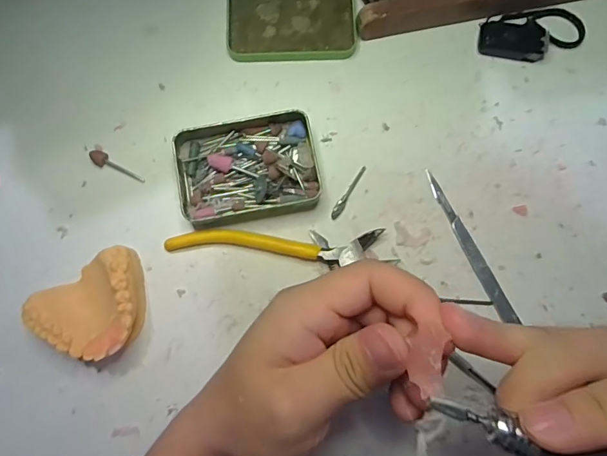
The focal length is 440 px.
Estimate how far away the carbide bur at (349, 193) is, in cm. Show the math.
Opposite edges: (365, 168), (331, 219)
True span: about 4.4 cm
Span in the image = sqrt((365 - 331)^2 + (219 - 168)^2) = 61 px
Depth = focal length * true span / span in the image = 440 * 4.4 / 61 = 31.7 cm
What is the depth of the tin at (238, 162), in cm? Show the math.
Opposite edges: (178, 182), (316, 158)
True span: about 9.9 cm
Span in the image = sqrt((316 - 178)^2 + (182 - 158)^2) = 140 px
Depth = focal length * true span / span in the image = 440 * 9.9 / 140 = 31.1 cm
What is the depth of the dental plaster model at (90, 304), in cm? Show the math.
Opposite edges: (25, 326), (138, 254)
True span: about 8.7 cm
Span in the image = sqrt((138 - 25)^2 + (326 - 254)^2) = 134 px
Depth = focal length * true span / span in the image = 440 * 8.7 / 134 = 28.6 cm
